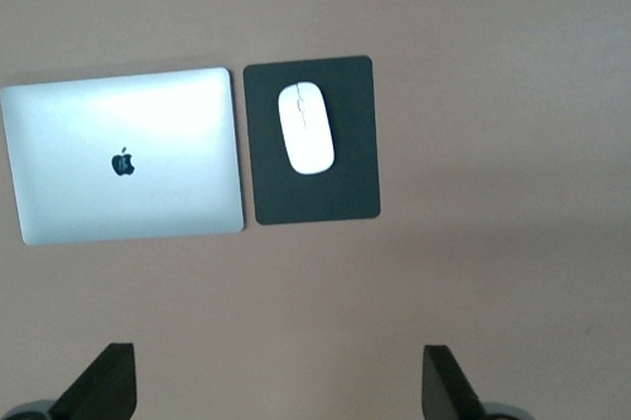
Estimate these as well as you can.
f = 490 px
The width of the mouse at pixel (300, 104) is 0.056 m.
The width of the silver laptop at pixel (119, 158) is 0.209 m.
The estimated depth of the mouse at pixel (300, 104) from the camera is 0.604 m.
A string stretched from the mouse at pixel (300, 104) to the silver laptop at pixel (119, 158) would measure 0.247 m.
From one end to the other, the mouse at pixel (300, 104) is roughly 0.113 m.
